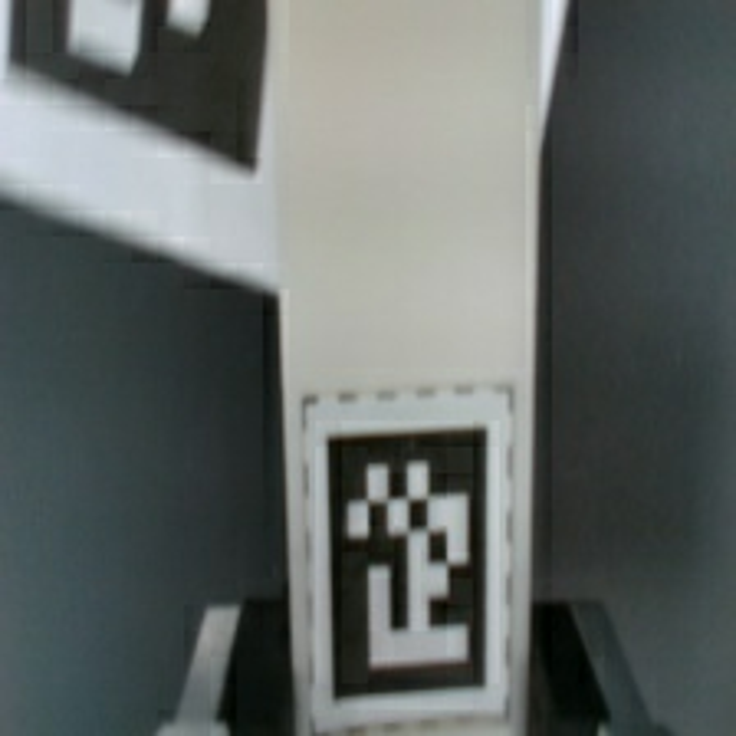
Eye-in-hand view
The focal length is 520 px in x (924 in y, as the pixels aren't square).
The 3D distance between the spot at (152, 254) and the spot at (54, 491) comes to 4 centimeters.
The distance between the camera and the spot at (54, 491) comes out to 11 centimeters.
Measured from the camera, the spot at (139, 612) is 11 centimeters away.
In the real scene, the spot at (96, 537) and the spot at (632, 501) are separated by 11 centimeters, point to point.
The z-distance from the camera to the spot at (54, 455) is 11 centimeters.
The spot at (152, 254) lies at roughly 10 centimeters from the camera.
